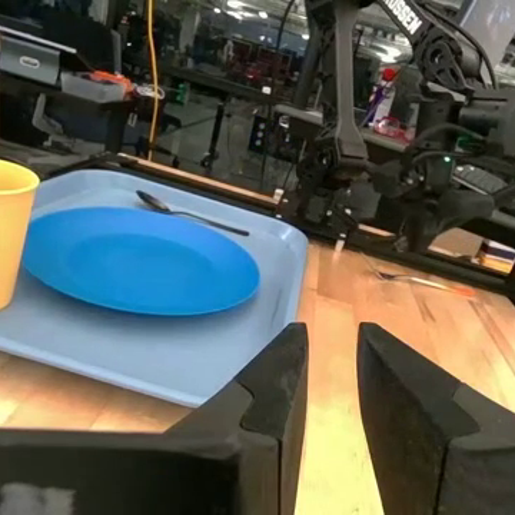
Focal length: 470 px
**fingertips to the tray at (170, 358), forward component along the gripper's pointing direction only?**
Approximately 24.1 cm.

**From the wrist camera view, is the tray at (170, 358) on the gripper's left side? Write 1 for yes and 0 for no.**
1

